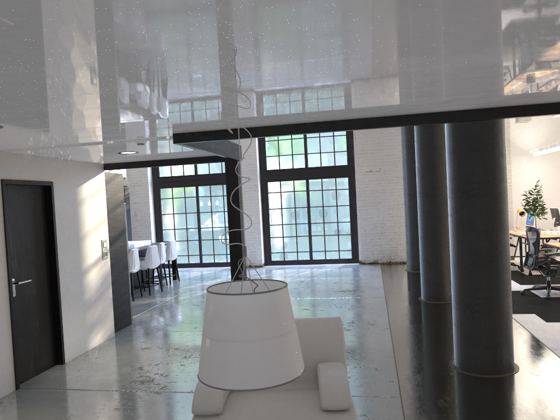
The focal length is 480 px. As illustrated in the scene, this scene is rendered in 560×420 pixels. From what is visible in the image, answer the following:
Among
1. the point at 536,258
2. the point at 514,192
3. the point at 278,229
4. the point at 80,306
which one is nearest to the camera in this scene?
the point at 80,306

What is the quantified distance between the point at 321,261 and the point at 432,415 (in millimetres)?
8888

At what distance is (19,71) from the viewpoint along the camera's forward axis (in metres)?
2.07

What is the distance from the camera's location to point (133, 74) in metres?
2.21

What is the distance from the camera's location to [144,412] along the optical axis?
398cm

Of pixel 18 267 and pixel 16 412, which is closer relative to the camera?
pixel 16 412

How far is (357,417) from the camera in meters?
2.84

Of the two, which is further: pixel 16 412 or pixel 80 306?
pixel 80 306

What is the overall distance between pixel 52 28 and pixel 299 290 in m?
7.78

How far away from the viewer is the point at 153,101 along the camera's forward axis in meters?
2.80

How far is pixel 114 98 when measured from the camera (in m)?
2.67

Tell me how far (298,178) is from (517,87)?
31.8 feet

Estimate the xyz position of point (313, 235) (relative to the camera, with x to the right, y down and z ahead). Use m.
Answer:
(0.87, 0.48, 12.59)

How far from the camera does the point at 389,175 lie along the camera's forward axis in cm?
1189

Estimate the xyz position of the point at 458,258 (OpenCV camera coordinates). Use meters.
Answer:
(1.65, 0.38, 4.51)

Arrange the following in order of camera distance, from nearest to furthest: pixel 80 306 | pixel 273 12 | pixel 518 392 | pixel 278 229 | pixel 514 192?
1. pixel 273 12
2. pixel 518 392
3. pixel 80 306
4. pixel 514 192
5. pixel 278 229

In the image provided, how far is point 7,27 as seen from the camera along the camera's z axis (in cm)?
158

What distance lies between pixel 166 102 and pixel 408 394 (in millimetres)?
3034

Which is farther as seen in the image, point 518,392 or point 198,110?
point 518,392

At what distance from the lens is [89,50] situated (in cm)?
185

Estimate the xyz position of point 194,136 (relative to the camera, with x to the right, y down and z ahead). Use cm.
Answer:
(-71, -67, 403)

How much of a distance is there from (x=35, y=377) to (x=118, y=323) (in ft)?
5.78

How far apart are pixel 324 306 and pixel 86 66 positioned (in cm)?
606
